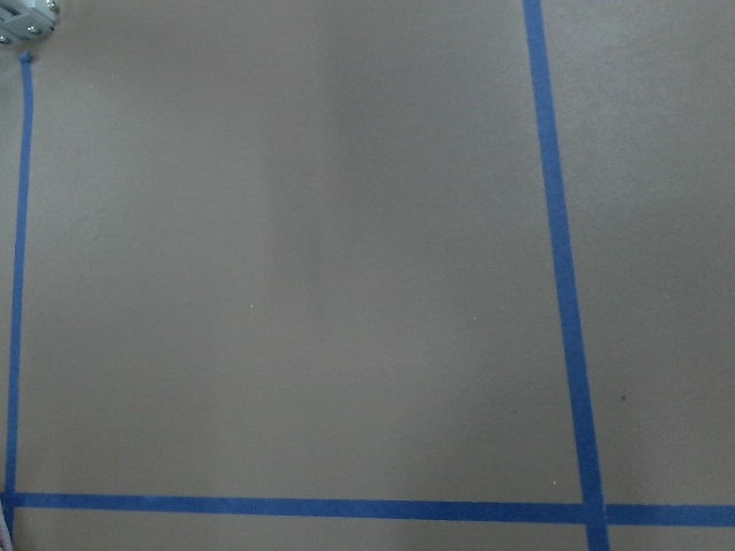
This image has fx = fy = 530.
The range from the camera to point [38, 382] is 0.392 meters.
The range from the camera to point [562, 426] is 0.281 meters.
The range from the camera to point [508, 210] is 0.307 meters.
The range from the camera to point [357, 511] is 0.307 meters.
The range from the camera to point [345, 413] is 0.318 meters.
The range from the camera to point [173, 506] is 0.342 meters.
